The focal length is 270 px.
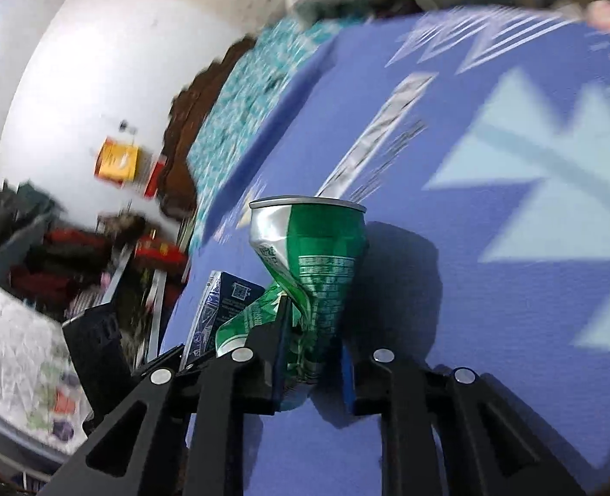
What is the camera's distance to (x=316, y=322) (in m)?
0.098

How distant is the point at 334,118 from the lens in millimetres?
261

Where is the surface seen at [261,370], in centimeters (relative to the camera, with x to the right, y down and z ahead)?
(-1.3, 3.7, 7.4)

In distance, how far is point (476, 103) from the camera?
104mm

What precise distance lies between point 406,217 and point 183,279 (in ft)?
7.347

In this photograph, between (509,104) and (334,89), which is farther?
(334,89)

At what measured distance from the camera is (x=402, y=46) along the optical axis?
0.197 metres

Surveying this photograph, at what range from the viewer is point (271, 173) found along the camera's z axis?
15.02 inches

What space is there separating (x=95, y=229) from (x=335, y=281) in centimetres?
277.8

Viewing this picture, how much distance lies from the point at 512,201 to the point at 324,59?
18.18 inches

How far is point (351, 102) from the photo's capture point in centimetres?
24.0

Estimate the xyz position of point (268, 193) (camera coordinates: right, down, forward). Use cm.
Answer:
(-5.0, -7.4, 35.3)

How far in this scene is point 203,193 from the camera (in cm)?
110.8

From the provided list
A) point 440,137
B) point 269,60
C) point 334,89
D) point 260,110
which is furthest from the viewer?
point 269,60

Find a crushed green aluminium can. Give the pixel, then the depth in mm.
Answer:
[312,276], 96 mm

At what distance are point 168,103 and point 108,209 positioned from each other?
1128mm

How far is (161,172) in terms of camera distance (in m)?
2.050

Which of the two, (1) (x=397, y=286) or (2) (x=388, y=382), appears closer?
(2) (x=388, y=382)
